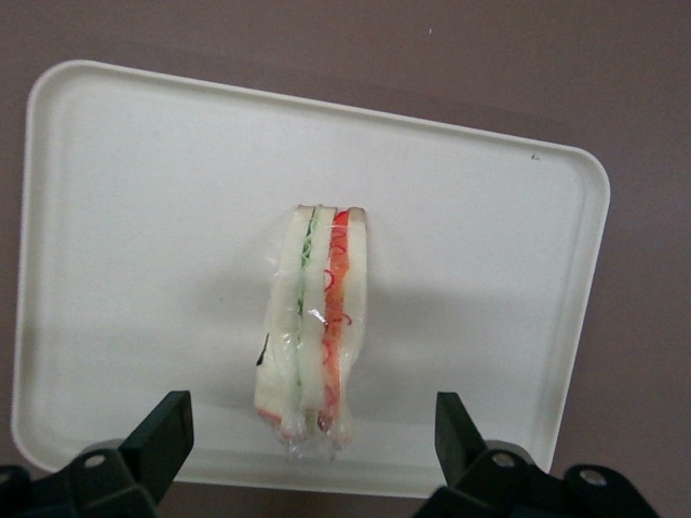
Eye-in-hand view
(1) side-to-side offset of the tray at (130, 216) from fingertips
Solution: Left: 0.13 m
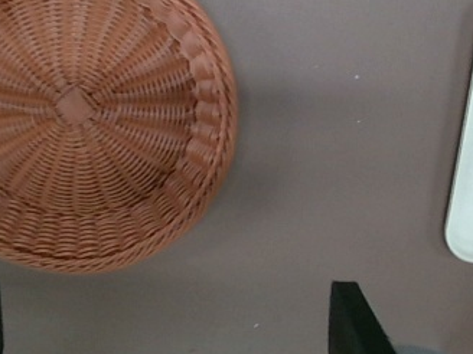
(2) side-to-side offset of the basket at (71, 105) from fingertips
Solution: Left: 0.11 m
